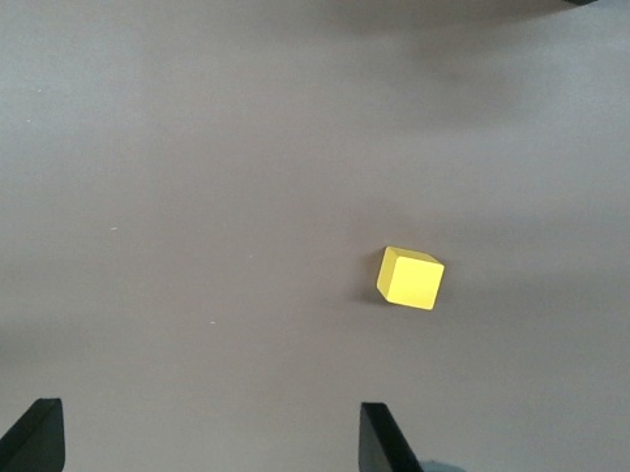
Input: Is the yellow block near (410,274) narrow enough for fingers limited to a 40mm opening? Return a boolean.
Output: false
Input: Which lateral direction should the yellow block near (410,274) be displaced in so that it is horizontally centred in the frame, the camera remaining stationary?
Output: left
